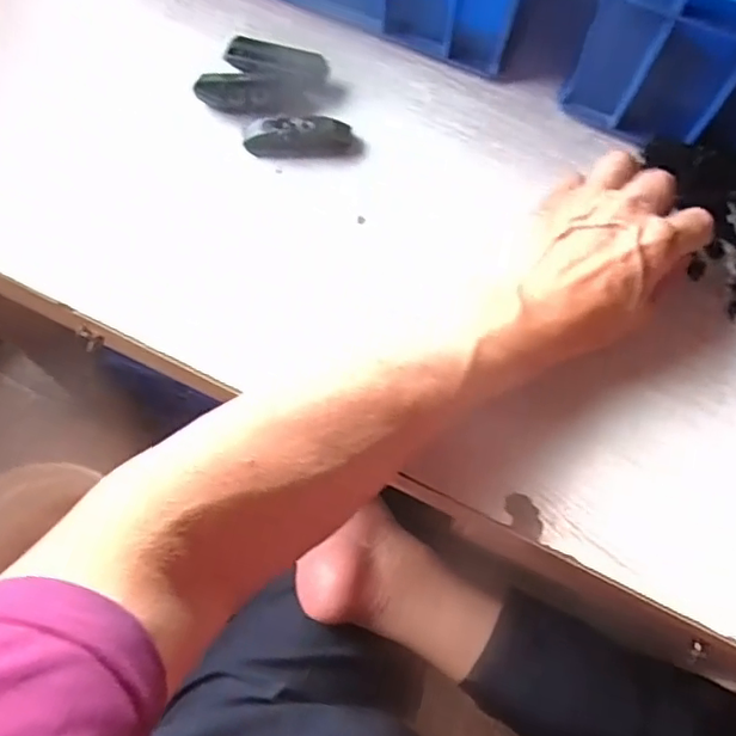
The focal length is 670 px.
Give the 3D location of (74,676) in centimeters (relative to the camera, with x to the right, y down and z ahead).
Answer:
(-9.5, 10.0, 21.6)

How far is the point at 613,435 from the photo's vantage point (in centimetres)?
39.4

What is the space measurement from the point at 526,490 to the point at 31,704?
0.862 ft

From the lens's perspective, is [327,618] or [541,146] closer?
[541,146]

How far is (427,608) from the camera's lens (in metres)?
0.51

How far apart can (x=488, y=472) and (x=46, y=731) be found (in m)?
0.24

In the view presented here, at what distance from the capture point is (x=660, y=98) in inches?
16.90

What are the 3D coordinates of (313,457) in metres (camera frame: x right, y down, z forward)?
(-0.024, 0.039, 0.297)

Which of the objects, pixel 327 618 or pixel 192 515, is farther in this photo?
pixel 327 618

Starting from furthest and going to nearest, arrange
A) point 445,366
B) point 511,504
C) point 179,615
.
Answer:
point 511,504
point 445,366
point 179,615

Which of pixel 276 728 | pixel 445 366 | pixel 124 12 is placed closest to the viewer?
pixel 445 366

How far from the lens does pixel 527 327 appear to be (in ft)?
1.18

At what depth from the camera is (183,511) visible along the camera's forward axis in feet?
0.87

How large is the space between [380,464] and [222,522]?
0.09 meters

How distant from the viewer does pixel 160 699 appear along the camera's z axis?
0.791 feet

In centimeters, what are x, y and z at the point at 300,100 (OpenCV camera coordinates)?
(-4.6, -18.3, 45.9)

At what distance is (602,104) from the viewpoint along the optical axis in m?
0.46

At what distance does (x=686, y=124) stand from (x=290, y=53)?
10.51 inches

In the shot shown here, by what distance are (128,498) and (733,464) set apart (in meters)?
0.34

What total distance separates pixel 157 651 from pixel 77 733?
3.8cm

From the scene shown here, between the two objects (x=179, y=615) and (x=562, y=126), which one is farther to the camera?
(x=562, y=126)

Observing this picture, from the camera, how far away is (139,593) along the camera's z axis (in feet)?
0.80

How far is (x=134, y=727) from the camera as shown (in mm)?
221
